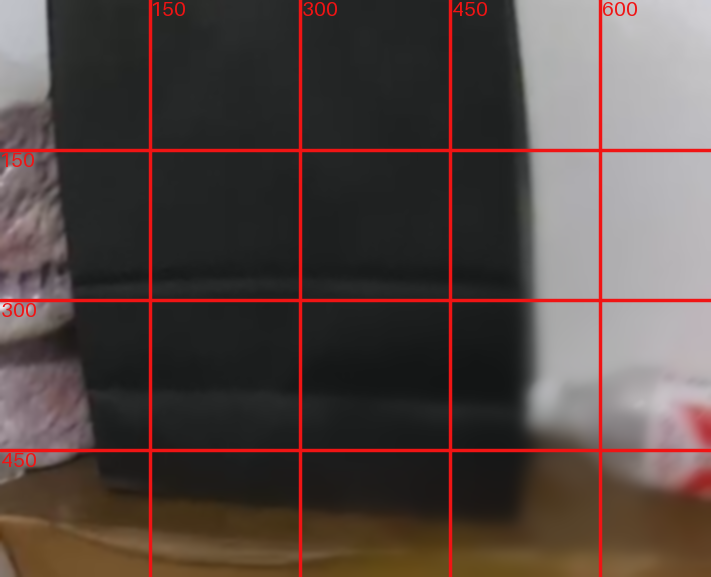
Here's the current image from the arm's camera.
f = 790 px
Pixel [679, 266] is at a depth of 466 mm.
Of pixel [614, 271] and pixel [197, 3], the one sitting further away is pixel [614, 271].
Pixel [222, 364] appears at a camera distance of 434 mm.
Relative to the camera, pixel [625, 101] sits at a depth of 450 mm.
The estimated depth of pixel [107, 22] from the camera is 408 mm.
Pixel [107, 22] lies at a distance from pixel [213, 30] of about 64 mm.
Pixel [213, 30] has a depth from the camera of 396 mm.
